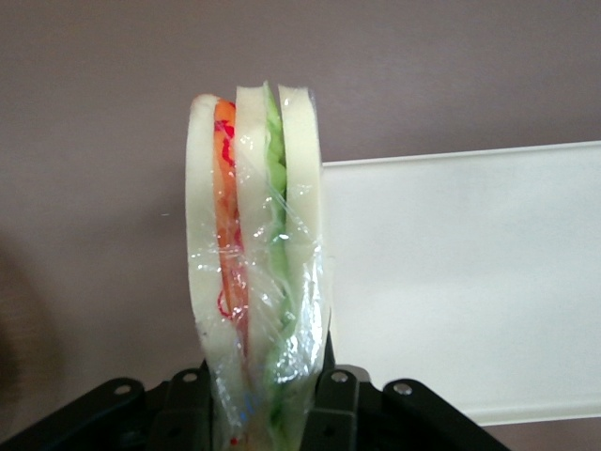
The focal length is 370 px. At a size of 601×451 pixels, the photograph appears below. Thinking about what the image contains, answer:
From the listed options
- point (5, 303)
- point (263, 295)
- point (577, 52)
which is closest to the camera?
point (263, 295)

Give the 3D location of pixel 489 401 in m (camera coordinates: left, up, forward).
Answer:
(-0.185, -0.170, 0.359)

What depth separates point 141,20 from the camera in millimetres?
281

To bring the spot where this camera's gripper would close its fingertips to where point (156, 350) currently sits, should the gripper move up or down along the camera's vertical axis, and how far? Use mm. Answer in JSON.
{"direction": "down", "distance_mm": 62}

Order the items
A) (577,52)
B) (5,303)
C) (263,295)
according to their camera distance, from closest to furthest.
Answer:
(263,295), (577,52), (5,303)

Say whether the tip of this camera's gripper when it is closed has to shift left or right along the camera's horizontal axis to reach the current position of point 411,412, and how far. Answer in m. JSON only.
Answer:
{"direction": "right", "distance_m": 0.042}

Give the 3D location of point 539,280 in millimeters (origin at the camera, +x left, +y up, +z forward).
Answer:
(-217, -46, 333)

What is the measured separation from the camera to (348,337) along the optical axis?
1.118 feet

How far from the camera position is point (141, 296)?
33.2 centimetres

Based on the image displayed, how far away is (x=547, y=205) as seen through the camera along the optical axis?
12.50 inches

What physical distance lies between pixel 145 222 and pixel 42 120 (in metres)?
0.114

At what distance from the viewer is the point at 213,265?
0.115 meters

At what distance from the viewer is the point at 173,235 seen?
1.049 ft

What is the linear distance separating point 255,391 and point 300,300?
33mm

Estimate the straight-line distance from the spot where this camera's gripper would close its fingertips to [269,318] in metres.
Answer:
0.056

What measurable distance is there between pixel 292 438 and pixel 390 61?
276 millimetres

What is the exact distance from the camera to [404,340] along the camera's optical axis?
0.343 metres

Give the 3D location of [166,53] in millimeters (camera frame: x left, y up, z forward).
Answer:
(108, 140, 287)

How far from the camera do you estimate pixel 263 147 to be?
11.7cm

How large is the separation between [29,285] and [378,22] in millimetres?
376

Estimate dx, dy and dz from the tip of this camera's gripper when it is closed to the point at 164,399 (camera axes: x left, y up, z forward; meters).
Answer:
(0.029, 0.002, -0.055)

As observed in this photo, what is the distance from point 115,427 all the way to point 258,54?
27.0cm

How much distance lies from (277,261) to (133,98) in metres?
0.250

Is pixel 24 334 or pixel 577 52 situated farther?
pixel 24 334

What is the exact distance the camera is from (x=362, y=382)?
0.400 feet

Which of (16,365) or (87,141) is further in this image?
(16,365)

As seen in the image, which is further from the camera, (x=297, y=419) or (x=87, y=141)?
(x=87, y=141)
